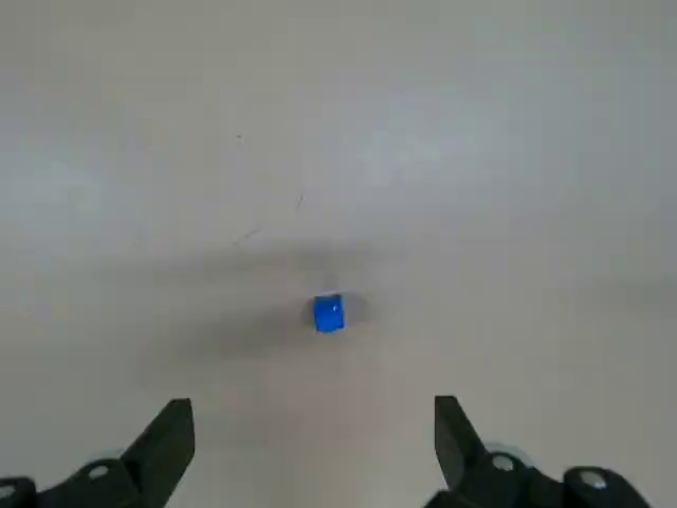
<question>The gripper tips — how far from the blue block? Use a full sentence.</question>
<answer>The distance from the fingertips to the blue block is 28.3 cm.</answer>
